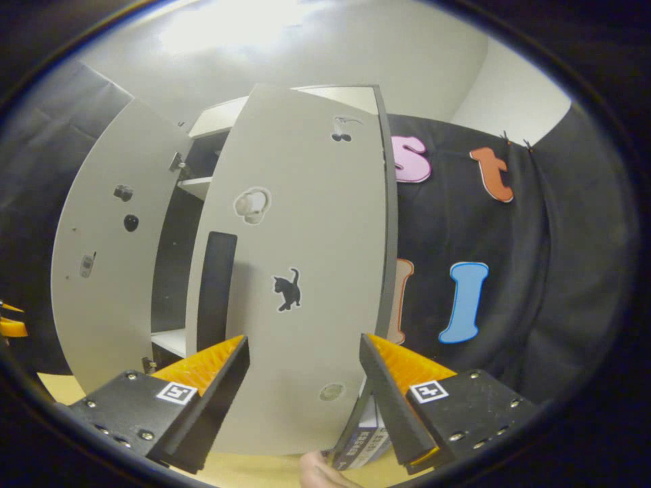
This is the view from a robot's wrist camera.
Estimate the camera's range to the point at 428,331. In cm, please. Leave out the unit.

58.0

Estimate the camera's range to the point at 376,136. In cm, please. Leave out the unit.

35.0

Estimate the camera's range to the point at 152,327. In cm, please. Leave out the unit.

37.0

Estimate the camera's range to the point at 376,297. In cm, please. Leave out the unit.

30.0

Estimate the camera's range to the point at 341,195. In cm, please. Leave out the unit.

30.8

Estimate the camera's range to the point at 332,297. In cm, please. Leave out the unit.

28.5

